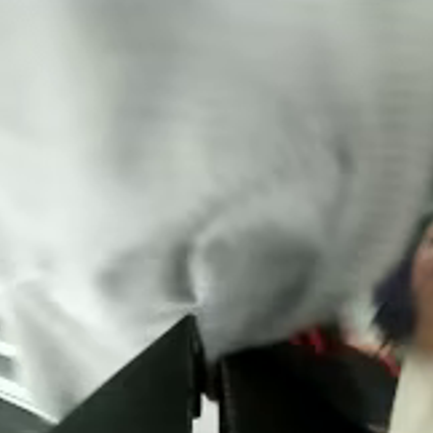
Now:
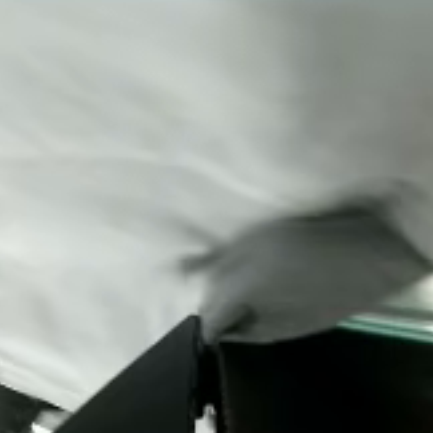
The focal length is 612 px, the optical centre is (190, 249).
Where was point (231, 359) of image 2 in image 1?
on the gripper
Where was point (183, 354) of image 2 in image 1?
on the gripper
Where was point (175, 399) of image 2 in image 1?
on the gripper
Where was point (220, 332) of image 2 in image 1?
on the gripper
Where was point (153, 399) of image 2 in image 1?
on the gripper
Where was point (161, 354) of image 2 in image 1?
on the gripper
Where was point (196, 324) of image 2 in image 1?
on the gripper
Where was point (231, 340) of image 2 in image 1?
on the gripper
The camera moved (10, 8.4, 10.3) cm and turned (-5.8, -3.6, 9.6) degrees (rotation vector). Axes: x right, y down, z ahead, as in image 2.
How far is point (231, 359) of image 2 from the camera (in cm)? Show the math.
Same point in image 1: it moves with the camera, so can't triangulate
Depth: about 13.4 cm
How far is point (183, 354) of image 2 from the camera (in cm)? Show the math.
Same point in image 1: it moves with the camera, so can't triangulate
Depth: about 13.5 cm
